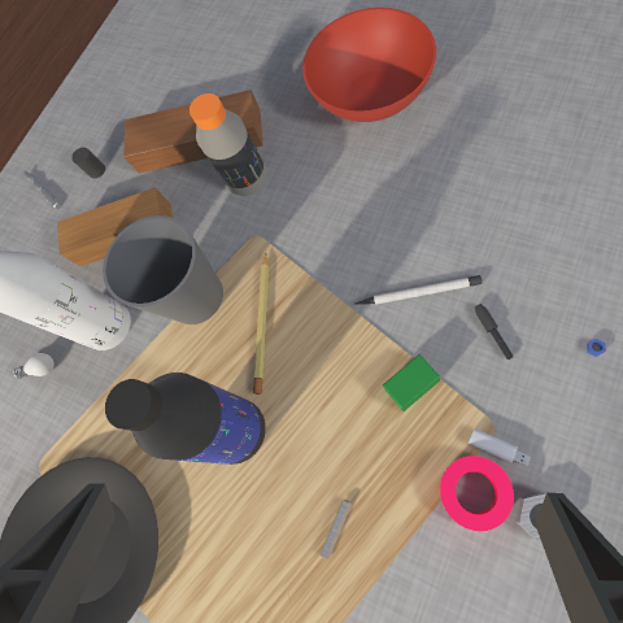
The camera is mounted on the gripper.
Q1. Do you need to move left to be aligned with the block at column 412, row 382?
A1. No.

Q2. Is the gripper going to be short of the plug at column 492, row 329 even after moving 20 cm in the direction it points?
A2. Yes.

Q3. Which is the closer one to the gripper tips, the bottle at column 187, row 419 or the nut at column 525, row 514? Answer in a sentence.
A3. From the fingertips, the nearer of the bottle at column 187, row 419 and the nut at column 525, row 514 is the bottle.

Q4. What's the distance to the plug at column 497, row 447 from the camera position? In cm, please. Answer in a sentence.
A4. From where the picture was taken, the plug at column 497, row 447 is about 39.9 cm away.

